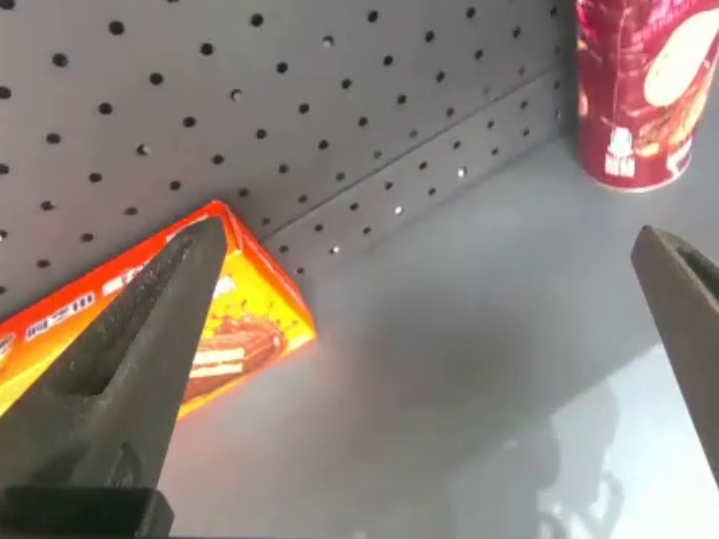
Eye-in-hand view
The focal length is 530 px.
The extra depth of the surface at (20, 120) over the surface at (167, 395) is 124 millimetres.
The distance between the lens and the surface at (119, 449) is 81 millimetres.
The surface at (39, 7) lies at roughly 199 millimetres from the camera.
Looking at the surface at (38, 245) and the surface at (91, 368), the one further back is the surface at (38, 245).
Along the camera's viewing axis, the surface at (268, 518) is 280 millimetres out.
